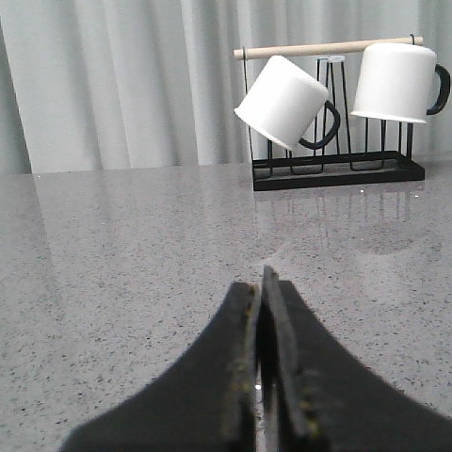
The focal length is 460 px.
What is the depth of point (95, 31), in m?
0.70
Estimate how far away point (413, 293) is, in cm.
33.6
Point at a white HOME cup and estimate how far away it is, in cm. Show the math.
Pixel: (395, 72)
Edge pixels: (397, 121), (407, 44)
Span in pixels = sqrt((407 - 397)**2 + (121 - 44)**2) = 78 px
True span ~ 8.4 cm
Distance = focal length * true span / span in pixels = 460 * 8.4 / 78 = 49.5 cm
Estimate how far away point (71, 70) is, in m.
0.71
